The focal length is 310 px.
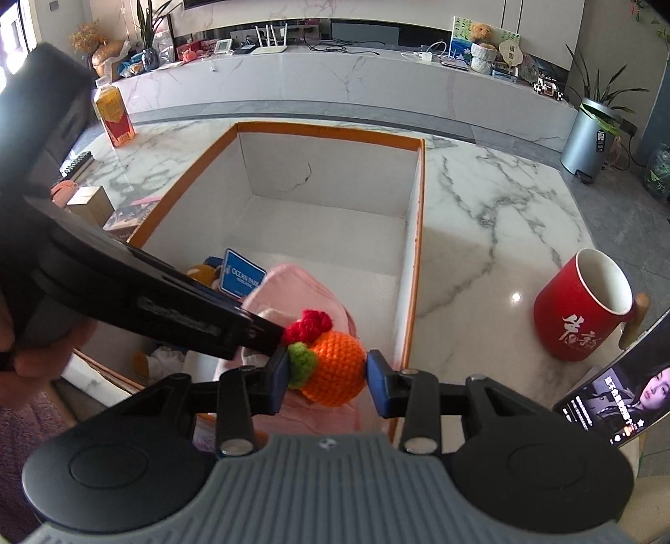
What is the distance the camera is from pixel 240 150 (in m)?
0.341

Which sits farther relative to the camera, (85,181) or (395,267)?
(85,181)

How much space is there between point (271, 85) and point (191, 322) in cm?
195.4

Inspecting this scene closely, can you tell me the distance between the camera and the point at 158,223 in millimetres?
242

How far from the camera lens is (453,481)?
0.153 ft

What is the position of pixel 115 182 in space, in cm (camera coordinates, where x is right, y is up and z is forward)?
(-42.1, 19.9, 47.4)

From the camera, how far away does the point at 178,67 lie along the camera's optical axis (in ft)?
5.069

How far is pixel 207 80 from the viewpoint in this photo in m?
1.616

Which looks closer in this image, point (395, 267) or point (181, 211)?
point (181, 211)

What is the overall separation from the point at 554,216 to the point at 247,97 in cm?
190.8

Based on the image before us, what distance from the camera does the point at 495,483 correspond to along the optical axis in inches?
1.72

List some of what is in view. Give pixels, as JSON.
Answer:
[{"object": "purplish-pink knitted sleeve", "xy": [17, 435]}]

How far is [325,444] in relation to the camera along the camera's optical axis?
0.191 ft

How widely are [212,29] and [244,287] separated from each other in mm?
2333

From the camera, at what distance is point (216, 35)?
1554 millimetres

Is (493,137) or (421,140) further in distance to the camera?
(493,137)

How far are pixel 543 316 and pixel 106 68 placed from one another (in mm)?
2903

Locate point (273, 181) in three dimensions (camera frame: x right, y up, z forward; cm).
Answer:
(-7.5, 12.9, 37.2)
